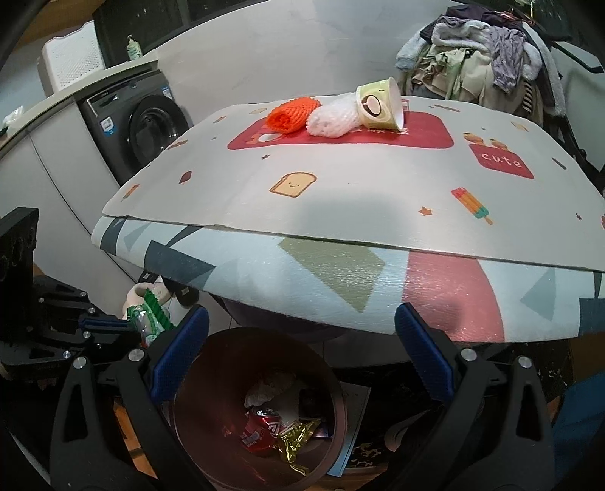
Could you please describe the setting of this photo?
It looks like a home room with a covered table, a counter and a front-loading appliance.
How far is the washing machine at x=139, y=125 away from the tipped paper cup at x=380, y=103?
1.148 metres
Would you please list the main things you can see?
I can see a table with a patterned cover, an orange and a white netted item, a paper cup, a washing machine, a pile of clothes and a bin with wrappers in it.
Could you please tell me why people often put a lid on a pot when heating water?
A lid keeps heat and steam in, so the water boils sooner.
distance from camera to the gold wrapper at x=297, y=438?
0.317 metres
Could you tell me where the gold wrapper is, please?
In the bin
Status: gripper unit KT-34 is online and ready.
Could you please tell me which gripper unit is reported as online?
The gripper unit reported as online is KT-34.
